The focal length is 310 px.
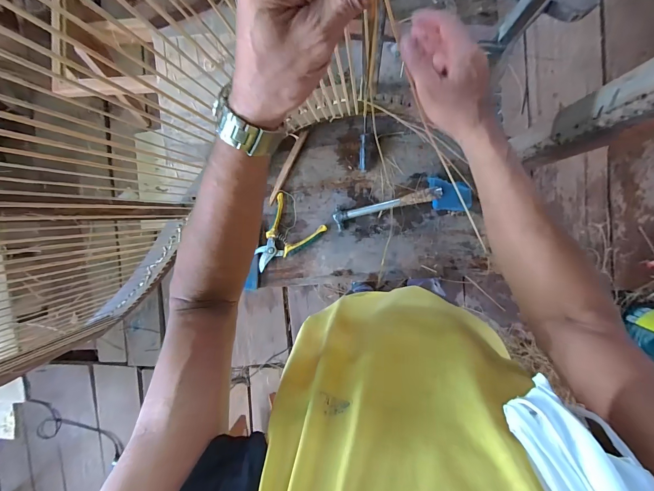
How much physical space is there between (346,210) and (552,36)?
128.9 cm

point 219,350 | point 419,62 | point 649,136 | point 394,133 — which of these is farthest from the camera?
point 649,136

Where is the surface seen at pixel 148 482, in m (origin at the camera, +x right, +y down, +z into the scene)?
(-0.116, 0.154, 0.200)

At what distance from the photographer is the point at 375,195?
70.1cm

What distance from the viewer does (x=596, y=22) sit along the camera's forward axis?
49.12 inches

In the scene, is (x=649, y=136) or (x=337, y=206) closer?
(x=337, y=206)

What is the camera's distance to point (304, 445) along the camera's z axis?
0.726 ft

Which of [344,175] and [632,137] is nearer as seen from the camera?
[344,175]

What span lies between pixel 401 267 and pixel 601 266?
1.105 meters

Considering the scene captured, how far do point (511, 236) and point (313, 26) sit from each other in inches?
11.31

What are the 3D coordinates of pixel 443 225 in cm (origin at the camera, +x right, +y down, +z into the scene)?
(26.0, -4.3, 68.3)

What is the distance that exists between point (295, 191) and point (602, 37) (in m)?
1.503

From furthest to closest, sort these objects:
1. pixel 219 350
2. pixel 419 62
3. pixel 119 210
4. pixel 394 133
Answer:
pixel 394 133 → pixel 119 210 → pixel 419 62 → pixel 219 350

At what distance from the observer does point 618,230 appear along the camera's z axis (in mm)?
1237

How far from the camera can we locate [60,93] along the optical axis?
0.288 metres

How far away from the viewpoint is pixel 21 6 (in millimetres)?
214

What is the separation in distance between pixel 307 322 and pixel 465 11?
0.735 meters

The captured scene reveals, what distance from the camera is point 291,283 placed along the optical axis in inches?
29.40

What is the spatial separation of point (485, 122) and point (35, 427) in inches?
95.66

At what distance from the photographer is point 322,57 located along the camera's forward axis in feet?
0.664

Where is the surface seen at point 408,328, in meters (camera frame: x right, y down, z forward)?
(0.105, 0.107, 0.394)

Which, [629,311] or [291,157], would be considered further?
[629,311]

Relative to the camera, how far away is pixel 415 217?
2.264 feet
